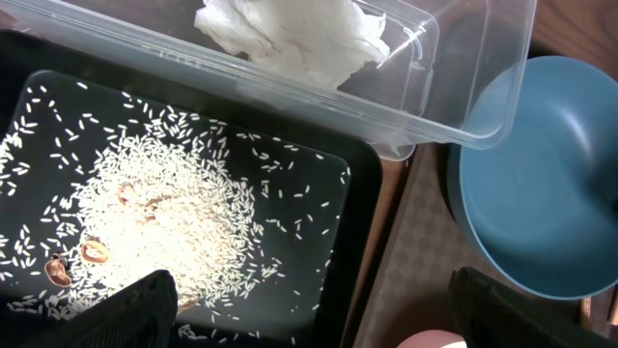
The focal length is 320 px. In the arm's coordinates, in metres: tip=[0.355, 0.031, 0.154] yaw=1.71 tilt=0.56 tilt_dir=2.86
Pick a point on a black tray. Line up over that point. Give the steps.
Black tray: at (29, 56)
Spot straight below the gripper: (260, 226)
Gap right in the picture ≈ -0.154 m
Gap up in the picture ≈ 0.116 m
Picture right, in the arm's axes = (cos(yaw), sin(yaw)) = (cos(1.71), sin(1.71)) = (-0.139, 0.990)
Picture up, in the arm's axes = (-sin(yaw), cos(yaw)) = (-0.990, -0.139)
Move = gap right × picture right + gap up × picture up = -0.154 × (-0.139, 0.990) + 0.116 × (-0.990, -0.139) = (-0.093, -0.169) m
New position = tip + move = (0.355, 0.031) + (-0.093, -0.169) = (0.262, -0.138) m
Length of the move = √((-0.093)² + (-0.169)²) = 0.193 m
Lined up to begin with (within 0.02 m)? 0.193 ≥ 0.02, so no
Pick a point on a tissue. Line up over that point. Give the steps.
Tissue: at (307, 38)
Spot straight below the gripper: (260, 226)
Gap right in the picture ≈ 0.029 m
Gap up in the picture ≈ 0.142 m
Picture right, in the arm's axes = (cos(yaw), sin(yaw)) = (cos(1.71), sin(1.71)) = (-0.139, 0.990)
Picture up, in the arm's axes = (-sin(yaw), cos(yaw)) = (-0.990, -0.139)
Move = gap right × picture right + gap up × picture up = 0.029 × (-0.139, 0.990) + 0.142 × (-0.990, -0.139) = (-0.145, 0.009) m
New position = tip + move = (0.355, 0.031) + (-0.145, 0.009) = (0.210, 0.040) m
Length of the move = √((-0.145)² + 0.009²) = 0.145 m
Lined up to begin with (within 0.02 m)? 0.145 ≥ 0.02, so no
